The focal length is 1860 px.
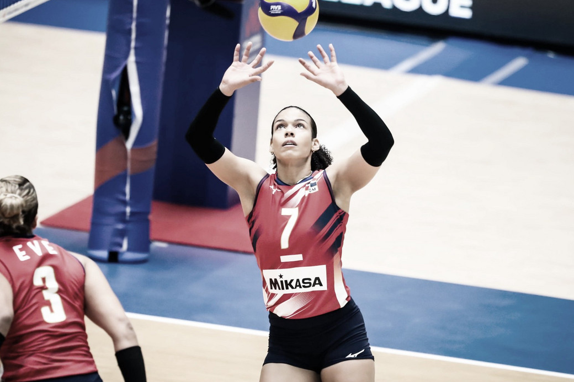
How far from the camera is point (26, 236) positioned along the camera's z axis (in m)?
7.44

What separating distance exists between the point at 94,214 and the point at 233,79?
7.07 metres

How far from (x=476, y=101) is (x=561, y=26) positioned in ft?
17.7

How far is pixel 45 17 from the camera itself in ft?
105

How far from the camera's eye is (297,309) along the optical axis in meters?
8.67

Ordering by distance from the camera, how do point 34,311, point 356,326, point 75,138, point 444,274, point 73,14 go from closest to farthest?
point 34,311
point 356,326
point 444,274
point 75,138
point 73,14

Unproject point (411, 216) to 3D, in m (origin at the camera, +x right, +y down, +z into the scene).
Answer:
(1.27, 0.26, 19.00)

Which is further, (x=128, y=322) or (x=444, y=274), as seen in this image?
(x=444, y=274)

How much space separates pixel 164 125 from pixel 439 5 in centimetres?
1449

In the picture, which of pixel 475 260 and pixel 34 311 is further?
pixel 475 260

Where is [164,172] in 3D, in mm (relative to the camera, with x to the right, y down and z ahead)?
(-1214, -181, 18440)

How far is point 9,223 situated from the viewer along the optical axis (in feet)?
24.0

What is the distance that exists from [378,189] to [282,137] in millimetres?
11725

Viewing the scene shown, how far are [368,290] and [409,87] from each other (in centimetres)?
1256

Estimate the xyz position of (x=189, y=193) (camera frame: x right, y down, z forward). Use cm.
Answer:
(-97, 3, 1842)

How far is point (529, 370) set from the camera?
512 inches

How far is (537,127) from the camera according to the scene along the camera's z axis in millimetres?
24879

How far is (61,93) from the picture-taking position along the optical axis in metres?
24.9

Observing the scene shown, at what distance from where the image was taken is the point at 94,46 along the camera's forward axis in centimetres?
2945

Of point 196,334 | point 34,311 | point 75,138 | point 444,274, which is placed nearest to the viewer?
point 34,311

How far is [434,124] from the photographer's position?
24.7 meters

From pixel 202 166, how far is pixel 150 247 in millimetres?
1782
